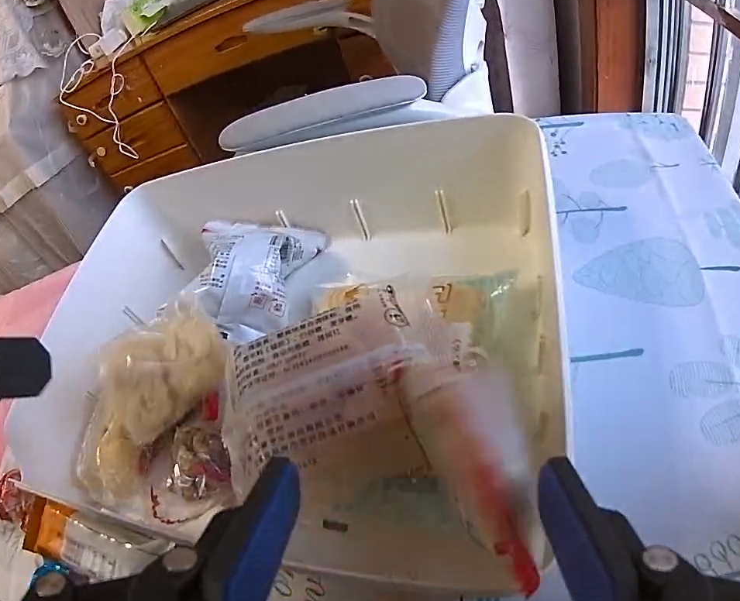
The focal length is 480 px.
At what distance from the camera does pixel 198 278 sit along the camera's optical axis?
299 millimetres

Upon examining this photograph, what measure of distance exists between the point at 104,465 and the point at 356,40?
1.02 meters

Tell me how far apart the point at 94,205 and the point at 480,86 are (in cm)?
133.8

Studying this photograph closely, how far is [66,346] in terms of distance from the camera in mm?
287

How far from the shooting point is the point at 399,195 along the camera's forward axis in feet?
1.04

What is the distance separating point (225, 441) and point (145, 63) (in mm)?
1179

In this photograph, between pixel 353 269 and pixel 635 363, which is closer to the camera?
pixel 635 363

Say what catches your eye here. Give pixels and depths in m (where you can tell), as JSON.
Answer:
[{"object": "red-and-white cookie packet", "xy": [469, 429]}, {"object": "bin", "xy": [552, 275], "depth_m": 0.183}]

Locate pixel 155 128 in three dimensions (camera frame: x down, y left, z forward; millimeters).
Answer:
(-493, 612, 1188)

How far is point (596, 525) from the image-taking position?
7.9 cm

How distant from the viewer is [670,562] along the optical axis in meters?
0.06

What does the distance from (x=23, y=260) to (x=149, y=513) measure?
1701mm

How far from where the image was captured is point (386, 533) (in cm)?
20.7

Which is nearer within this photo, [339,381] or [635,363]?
[339,381]

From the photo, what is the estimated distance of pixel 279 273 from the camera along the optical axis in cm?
30.6

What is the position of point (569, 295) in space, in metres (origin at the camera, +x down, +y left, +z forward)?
(-0.004, -0.121, 0.273)

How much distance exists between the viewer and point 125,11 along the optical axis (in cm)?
107.8

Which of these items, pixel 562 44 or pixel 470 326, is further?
pixel 562 44
